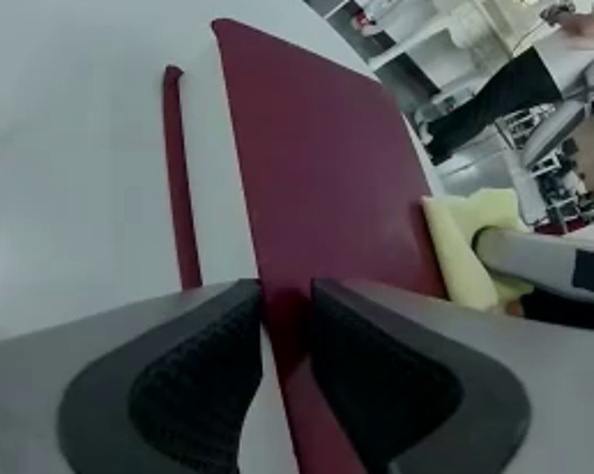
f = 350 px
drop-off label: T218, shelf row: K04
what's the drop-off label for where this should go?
the drop-off label is T218.
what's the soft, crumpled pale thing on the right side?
a yellow cloth
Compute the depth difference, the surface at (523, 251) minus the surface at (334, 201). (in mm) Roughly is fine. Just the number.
40
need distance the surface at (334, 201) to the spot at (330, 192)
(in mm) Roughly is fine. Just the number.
4
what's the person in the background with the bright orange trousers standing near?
the trousers are black, not orange
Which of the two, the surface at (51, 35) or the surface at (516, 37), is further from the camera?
surface at (516, 37)
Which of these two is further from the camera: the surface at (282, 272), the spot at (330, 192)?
spot at (330, 192)
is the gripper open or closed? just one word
open
